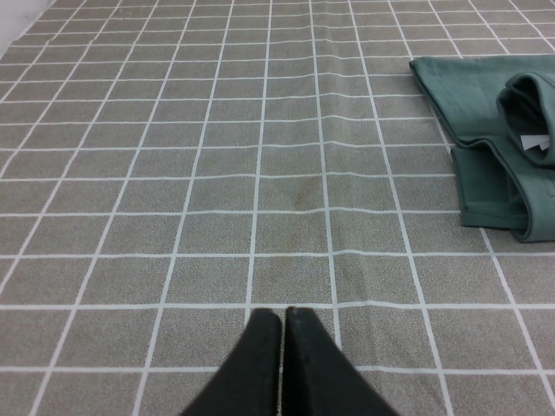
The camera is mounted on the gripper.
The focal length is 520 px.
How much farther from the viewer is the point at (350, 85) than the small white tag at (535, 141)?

0.149 meters

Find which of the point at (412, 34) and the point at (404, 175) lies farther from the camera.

the point at (412, 34)

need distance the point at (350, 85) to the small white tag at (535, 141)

0.190 meters

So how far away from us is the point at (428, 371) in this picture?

0.251 meters

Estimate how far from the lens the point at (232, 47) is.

0.549 meters

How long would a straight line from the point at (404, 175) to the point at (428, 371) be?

0.158 meters

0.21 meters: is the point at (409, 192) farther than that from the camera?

yes

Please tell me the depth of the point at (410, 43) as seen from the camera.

0.542 meters

